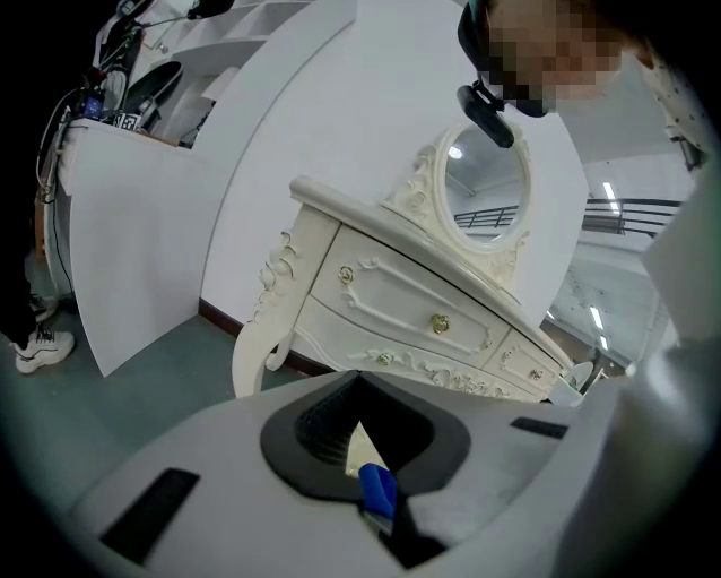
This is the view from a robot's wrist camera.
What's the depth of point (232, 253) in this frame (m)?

0.654 m

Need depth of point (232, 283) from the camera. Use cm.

69.2 cm

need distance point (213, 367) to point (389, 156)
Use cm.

112.5 cm

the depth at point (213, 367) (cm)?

56.6 cm

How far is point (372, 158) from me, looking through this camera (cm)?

55.3 cm

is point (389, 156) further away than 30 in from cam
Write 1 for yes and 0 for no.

0

